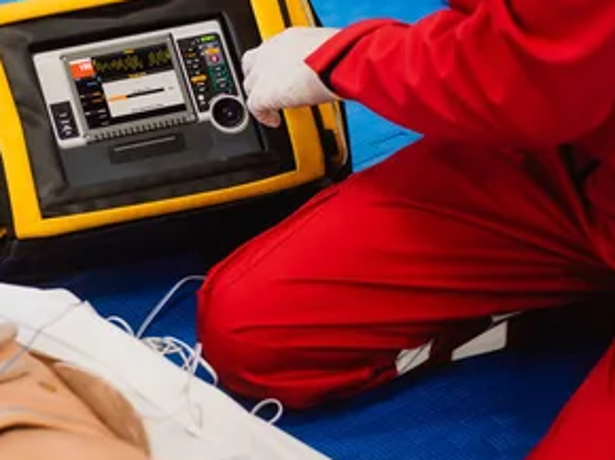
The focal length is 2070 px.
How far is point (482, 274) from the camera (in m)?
2.050
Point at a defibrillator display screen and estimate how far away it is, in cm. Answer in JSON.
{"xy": [128, 85], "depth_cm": 221.3}
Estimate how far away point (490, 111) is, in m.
1.801
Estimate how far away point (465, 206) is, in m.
2.052
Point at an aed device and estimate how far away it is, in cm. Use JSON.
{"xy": [126, 121], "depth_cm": 220.2}
